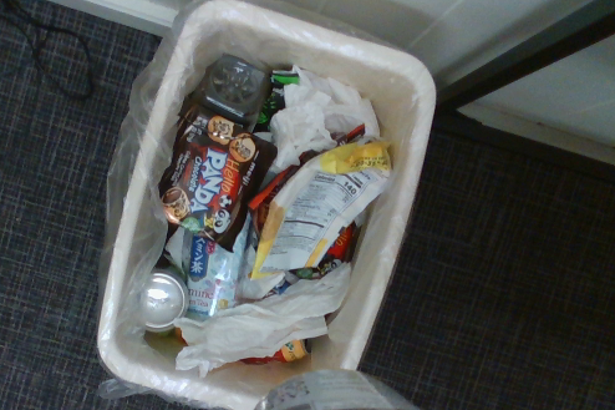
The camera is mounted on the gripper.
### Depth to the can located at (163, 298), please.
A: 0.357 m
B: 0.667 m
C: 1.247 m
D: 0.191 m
B

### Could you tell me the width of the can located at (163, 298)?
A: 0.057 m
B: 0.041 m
B

